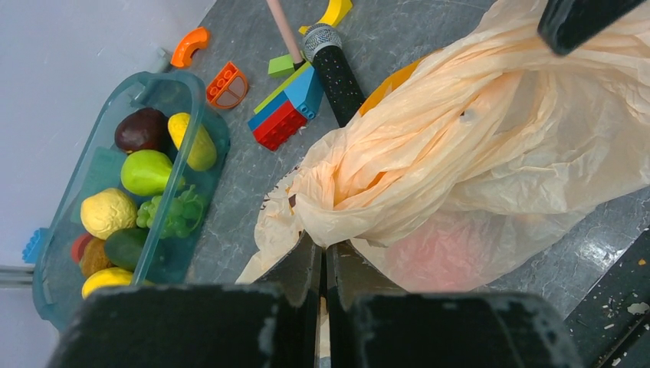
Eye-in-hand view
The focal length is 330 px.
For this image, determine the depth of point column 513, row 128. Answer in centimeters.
13.7 cm
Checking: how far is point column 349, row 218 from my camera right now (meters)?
0.106 m
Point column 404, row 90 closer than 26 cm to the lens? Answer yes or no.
yes
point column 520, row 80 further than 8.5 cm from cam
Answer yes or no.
yes
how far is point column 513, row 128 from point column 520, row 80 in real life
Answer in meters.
0.024 m
